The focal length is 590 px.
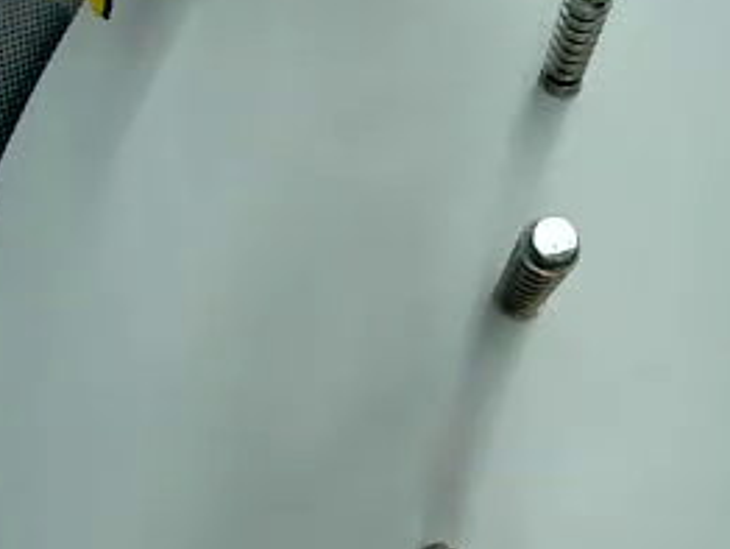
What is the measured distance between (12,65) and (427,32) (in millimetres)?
219

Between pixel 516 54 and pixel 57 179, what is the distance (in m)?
0.196

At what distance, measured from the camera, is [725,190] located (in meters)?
0.196

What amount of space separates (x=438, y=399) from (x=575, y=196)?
87mm

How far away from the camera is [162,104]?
0.753 feet

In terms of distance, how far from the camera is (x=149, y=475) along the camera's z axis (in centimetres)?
18.9

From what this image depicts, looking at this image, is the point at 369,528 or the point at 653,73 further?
the point at 653,73

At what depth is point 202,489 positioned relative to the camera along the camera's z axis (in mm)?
186

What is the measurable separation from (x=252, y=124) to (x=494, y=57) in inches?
3.86

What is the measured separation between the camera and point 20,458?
196 millimetres

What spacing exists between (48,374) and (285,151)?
12.5cm

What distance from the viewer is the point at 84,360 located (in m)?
0.203

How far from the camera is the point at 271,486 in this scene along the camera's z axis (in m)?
0.184

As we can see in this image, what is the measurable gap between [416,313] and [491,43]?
115 mm

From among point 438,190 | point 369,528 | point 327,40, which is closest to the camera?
point 369,528

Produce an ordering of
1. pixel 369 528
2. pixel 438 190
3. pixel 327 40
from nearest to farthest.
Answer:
pixel 369 528 < pixel 438 190 < pixel 327 40

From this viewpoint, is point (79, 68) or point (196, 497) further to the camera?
point (79, 68)

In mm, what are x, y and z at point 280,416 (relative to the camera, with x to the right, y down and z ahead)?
(-29, 46, 190)

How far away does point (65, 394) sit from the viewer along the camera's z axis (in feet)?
0.657

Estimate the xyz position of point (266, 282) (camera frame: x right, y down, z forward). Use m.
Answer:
(-0.034, 0.003, 0.203)

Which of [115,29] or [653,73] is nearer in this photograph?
[653,73]

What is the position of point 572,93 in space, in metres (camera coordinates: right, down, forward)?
(0.078, -0.072, 0.212)

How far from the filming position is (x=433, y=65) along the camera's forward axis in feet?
0.726
